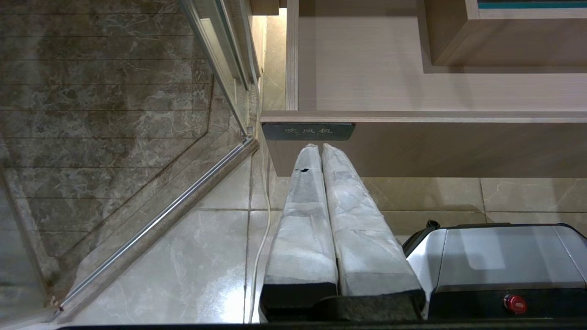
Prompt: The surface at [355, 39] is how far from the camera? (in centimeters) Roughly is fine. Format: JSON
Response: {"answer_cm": 53}

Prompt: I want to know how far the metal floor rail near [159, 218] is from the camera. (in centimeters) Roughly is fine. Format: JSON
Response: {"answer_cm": 66}

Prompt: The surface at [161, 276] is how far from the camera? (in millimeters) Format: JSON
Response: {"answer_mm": 643}

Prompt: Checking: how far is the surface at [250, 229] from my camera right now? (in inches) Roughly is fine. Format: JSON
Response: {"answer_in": 27}

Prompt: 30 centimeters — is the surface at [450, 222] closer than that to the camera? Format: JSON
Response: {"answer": false}

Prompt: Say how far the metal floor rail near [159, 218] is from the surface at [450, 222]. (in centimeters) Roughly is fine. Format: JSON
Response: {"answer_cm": 67}

